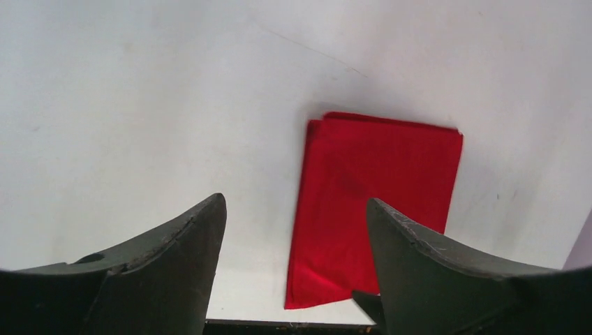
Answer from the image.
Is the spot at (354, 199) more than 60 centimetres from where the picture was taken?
No

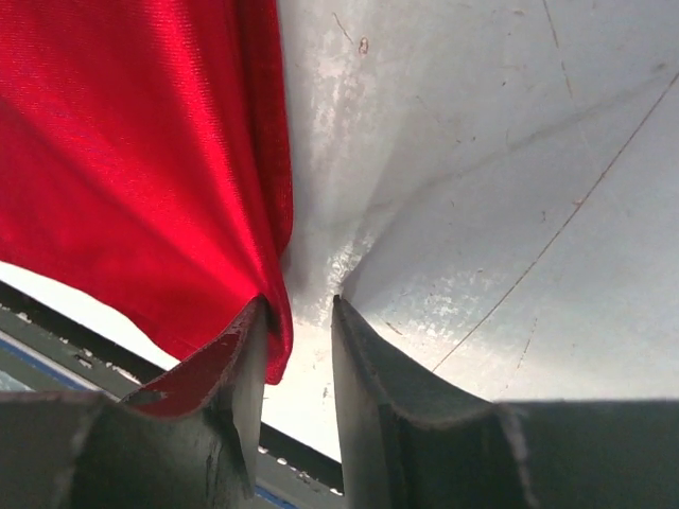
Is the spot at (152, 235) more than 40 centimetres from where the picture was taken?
No

